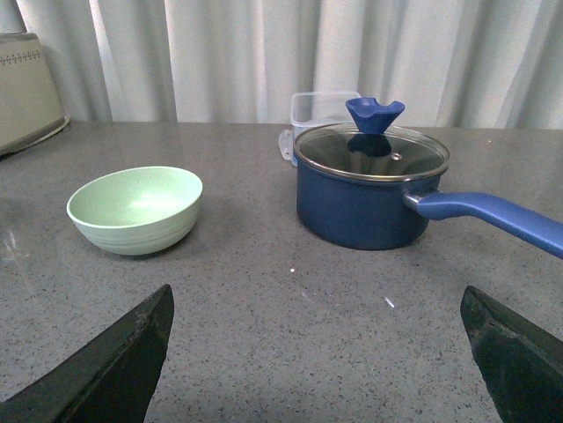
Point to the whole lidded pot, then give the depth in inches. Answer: (369,190), 13.3 inches
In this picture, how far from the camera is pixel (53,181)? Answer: Pixel (53,181) has a depth from the camera of 21.0 inches.
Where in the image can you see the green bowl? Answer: (134,210)
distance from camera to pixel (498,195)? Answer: The photo places pixel (498,195) at a depth of 19.5 inches.
